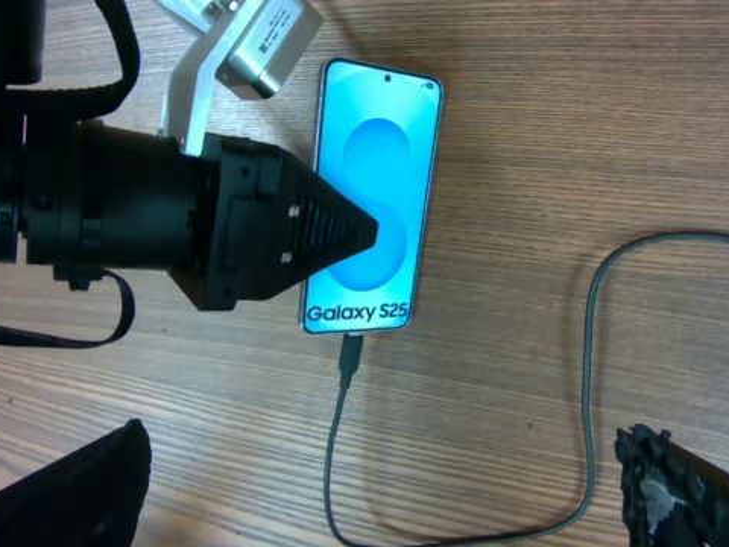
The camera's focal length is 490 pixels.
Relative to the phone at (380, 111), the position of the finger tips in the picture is lower.
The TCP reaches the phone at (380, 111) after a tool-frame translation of 0 cm to the left, 4 cm up and 20 cm forward.
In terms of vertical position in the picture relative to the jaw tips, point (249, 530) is further down.
